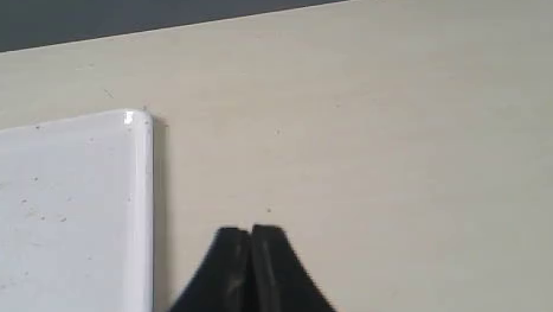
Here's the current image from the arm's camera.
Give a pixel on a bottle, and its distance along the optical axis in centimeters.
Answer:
I'd need a view that shows the bottle, and this one doesn't.
